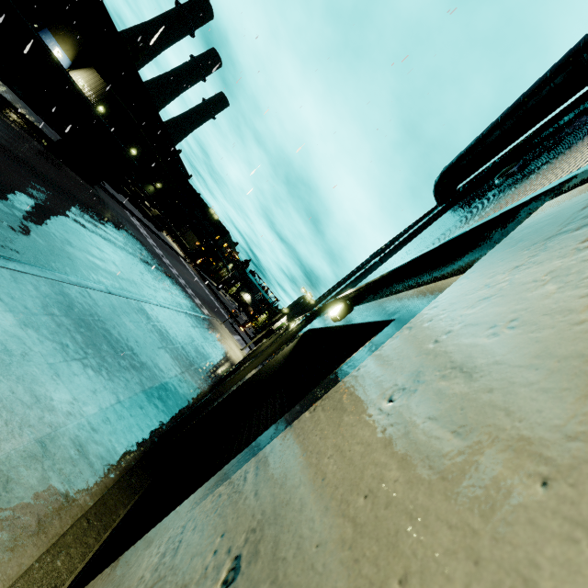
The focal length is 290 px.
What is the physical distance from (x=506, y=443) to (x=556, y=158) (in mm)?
4657

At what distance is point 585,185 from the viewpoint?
1.12 metres

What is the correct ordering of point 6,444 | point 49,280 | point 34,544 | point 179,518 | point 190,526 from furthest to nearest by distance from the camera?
point 49,280, point 6,444, point 34,544, point 179,518, point 190,526

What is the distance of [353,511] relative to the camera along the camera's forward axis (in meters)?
0.48

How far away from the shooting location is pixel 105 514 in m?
4.54

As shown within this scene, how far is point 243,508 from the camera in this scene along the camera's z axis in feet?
2.50

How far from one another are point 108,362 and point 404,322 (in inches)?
306

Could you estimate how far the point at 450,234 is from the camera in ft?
13.7

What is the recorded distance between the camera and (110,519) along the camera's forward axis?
457 centimetres

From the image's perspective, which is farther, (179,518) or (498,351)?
(179,518)

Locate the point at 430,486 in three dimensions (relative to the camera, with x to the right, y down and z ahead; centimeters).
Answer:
(19, 28, 42)

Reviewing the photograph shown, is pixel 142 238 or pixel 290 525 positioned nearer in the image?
pixel 290 525

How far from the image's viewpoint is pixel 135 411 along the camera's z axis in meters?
6.95

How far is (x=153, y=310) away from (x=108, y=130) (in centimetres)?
1514

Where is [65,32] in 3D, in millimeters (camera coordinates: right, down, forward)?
(-22083, -25283, 28438)

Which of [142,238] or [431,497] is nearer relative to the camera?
[431,497]

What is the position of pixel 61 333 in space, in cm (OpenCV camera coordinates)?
(-515, 88, 650)

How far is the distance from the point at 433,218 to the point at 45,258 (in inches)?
464

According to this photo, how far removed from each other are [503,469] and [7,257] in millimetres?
9879

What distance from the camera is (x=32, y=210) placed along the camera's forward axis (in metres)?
10.4

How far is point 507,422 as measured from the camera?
0.42m

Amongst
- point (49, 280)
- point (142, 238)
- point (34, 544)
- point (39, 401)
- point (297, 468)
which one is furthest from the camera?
point (142, 238)

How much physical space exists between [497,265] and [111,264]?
53.5 ft
